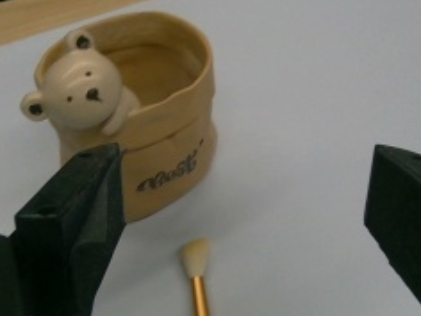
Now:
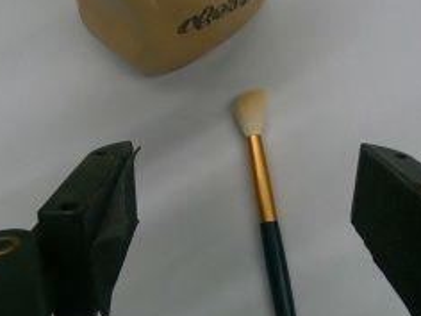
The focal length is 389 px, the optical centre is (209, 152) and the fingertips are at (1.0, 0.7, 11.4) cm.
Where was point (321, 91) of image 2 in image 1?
[255, 241]
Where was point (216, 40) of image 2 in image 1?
[167, 199]
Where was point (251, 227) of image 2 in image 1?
out of view
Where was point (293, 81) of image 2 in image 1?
[231, 233]
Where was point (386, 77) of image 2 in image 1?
[308, 229]
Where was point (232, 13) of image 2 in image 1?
[181, 178]
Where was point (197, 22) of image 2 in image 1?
[152, 183]
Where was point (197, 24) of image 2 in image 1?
[152, 184]
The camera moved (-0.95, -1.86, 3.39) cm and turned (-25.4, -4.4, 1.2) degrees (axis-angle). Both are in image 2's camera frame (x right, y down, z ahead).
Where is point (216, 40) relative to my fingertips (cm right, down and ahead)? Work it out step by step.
Match in image 1: (167, 199)
Lens distortion: small
Without the rotation = (167, 199) rotated by (25.4, 4.4, -1.2) degrees = (195, 23)
Disparity in x = 195 - 216 = -21 px
Pixels from centre = 195 - 209 = -14 px
Depth = (focal length * move right - pixels from centre * move ahead) / disparity = (389 * (-0.95) - (-14) * 3.39) / (-21) = (-369.55 - (-47.46)) / (-21) = -322.09 / (-21) = 15.3 cm
Right of the camera = (x - centre x) * depth / focal length = (216 - 209) * 15.3 / 389 = 0.3 cm
Down from the camera = (y - centre y) * depth / focal length = (40 - 152) * 15.3 / 389 = -4.4 cm
Offset = (right, down, depth) - fingertips = (0.3, -4.4, 15.3) - (1.0, 0.7, 11.4) = (-0.7, -5.1, 3.9) cm
Would closing now pinch that exact spot? no
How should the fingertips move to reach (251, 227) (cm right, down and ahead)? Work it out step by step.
Match in image 1: out of view, so can't triangulate
Estimated depth ≈ 15.9 cm
Right of the camera = (x - centre x) * depth / focal length = (251 - 209) * 15.9 / 389 = 1.7 cm
Down from the camera = (y - centre y) * depth / focal length = (227 - 152) * 15.9 / 389 = 3.1 cm
Offset = (right, down, depth) - fingertips = (1.7, 3.1, 15.9) - (1.0, 0.7, 11.4) = (0.7, 2.4, 4.5) cm
Would closing now pinch that exact spot? no
